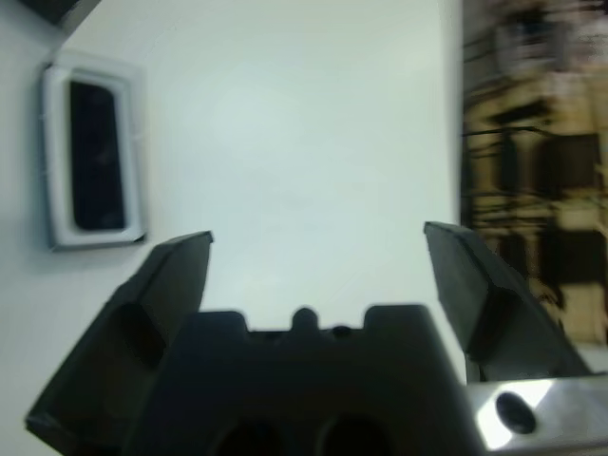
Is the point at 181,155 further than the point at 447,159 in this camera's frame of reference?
No

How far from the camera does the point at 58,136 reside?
159mm

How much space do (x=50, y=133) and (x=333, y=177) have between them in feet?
0.829

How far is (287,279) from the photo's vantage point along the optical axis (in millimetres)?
287

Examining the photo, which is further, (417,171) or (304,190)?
(417,171)

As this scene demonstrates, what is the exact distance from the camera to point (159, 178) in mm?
209

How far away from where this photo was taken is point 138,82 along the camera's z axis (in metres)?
0.199

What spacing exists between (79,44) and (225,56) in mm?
107

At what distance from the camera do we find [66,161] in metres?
0.162

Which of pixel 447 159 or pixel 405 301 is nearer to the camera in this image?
pixel 405 301

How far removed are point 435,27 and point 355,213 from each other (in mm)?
463

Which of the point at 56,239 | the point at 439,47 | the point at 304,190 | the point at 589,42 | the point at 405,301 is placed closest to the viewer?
the point at 56,239

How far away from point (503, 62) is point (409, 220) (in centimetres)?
208.9

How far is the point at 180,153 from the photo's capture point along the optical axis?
0.220 metres

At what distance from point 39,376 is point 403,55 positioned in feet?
1.870

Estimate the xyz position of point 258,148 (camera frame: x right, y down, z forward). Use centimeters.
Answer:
(-5.2, -9.0, 26.8)

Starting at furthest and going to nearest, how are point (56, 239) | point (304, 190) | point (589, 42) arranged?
point (589, 42)
point (304, 190)
point (56, 239)

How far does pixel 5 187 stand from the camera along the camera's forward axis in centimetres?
15.5

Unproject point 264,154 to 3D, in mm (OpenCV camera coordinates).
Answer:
(-47, -86, 272)

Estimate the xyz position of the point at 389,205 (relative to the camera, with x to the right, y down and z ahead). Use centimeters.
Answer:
(11.4, -5.7, 42.3)

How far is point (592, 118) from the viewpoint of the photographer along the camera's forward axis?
5.462 ft

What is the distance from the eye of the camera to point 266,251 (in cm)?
27.1

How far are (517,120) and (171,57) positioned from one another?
2.221 metres
